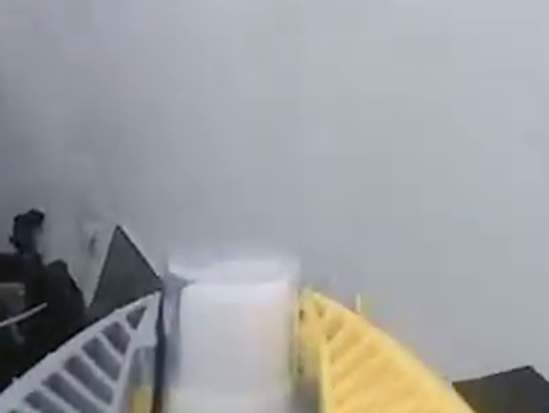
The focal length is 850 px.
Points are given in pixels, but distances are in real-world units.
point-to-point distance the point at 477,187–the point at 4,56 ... 127 cm.
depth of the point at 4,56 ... 185 cm.
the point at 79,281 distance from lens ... 187 cm.
